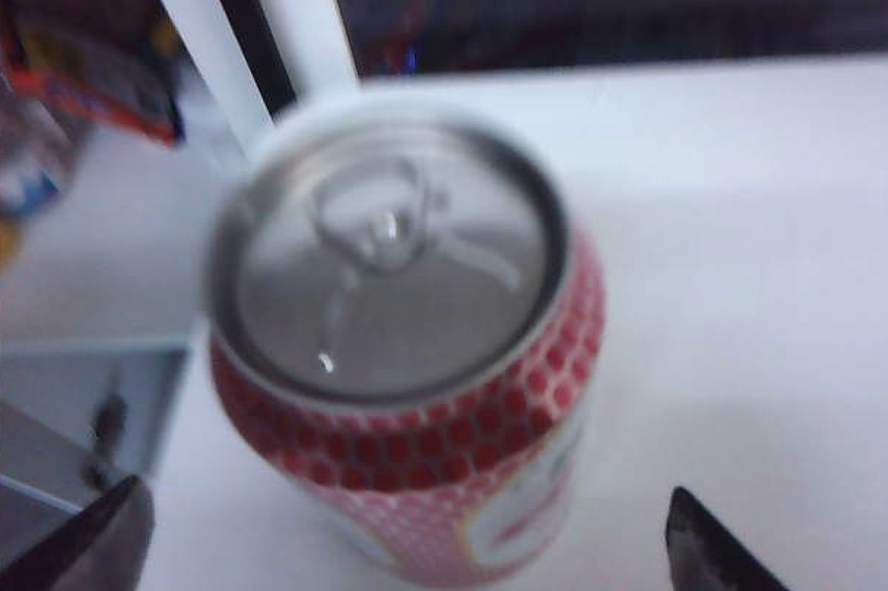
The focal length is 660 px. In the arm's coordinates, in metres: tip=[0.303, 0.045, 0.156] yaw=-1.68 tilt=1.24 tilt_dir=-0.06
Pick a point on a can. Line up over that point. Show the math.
Can: at (402, 358)
Spot straight below the gripper: (404, 496)
Offset right in the image ≈ 0.003 m
Offset up in the image ≈ 0.013 m
Image right, in the arm's axes = (cos(yaw), sin(yaw)) = (cos(-1.68), sin(-1.68)) = (-0.109, -0.994)
Image up, in the arm's axes = (-sin(yaw), cos(yaw)) = (0.994, -0.109)
Move = offset right × image right + offset up × image up = 0.003 × (-0.109, -0.994) + 0.013 × (0.994, -0.109) = (0.013, -0.004) m
Goal = tip + move = (0.303, 0.045) + (0.013, -0.004) = (0.316, 0.041) m
Distance to move = √(0.013² + (-0.004)²) = 0.014 m
Lined up already (within 0.02 m)? 0.014 < 0.02, so yes
